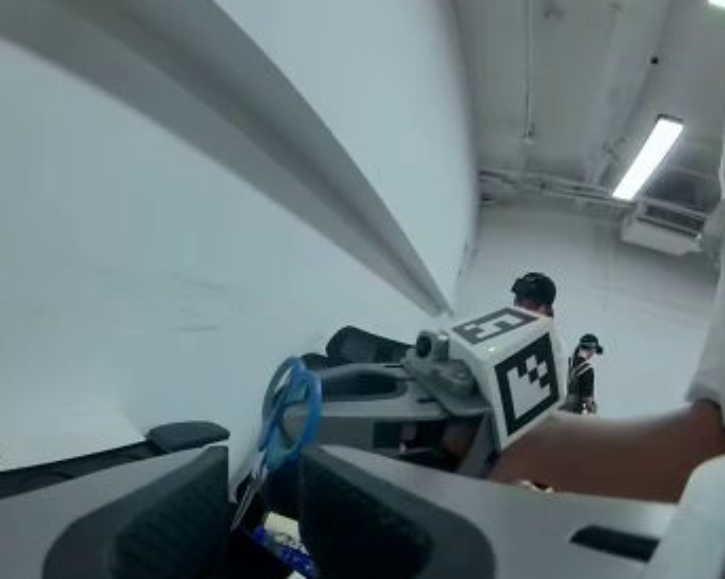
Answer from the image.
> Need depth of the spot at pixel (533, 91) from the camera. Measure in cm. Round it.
239 centimetres
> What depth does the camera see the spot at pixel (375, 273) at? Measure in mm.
1592 millimetres
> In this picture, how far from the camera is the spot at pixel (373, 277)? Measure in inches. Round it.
62 inches
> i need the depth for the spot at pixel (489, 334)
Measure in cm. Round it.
23 centimetres
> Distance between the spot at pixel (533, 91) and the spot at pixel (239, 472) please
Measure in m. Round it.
3.22 metres
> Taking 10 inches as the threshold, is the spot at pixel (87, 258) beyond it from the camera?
yep
